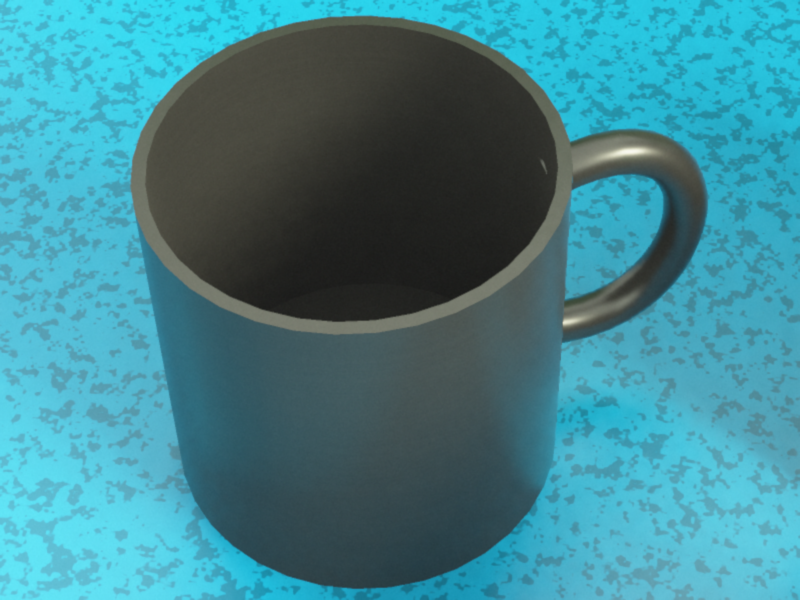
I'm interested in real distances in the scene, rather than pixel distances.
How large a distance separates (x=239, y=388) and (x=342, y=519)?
1.69 inches

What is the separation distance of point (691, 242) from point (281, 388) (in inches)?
4.33

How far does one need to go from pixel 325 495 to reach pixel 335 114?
0.295ft

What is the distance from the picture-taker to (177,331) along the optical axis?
0.388 meters

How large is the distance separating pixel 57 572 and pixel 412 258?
4.50 inches

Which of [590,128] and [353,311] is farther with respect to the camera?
[590,128]

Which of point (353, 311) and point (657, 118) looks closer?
point (353, 311)

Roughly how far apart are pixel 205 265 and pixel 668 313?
118mm

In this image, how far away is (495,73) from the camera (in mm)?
410

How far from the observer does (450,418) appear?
0.388 m

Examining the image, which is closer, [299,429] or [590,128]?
[299,429]

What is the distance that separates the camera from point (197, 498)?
0.442m

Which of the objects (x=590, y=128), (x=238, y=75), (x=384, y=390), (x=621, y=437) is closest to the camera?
(x=384, y=390)

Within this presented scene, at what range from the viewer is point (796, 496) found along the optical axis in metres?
0.443

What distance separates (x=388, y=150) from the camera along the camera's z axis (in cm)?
44.5

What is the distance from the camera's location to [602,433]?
0.456m

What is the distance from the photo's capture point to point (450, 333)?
0.368m

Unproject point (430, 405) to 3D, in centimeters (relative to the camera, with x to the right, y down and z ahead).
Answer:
(0.6, 2.1, 38.2)

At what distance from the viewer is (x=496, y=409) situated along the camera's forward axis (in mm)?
396

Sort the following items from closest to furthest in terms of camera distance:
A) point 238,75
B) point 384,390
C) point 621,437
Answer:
point 384,390 < point 238,75 < point 621,437

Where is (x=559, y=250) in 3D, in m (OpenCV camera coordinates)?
(0.032, -0.010, 0.385)

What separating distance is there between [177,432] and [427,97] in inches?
3.71

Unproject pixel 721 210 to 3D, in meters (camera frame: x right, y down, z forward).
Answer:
(0.084, -0.023, 0.501)
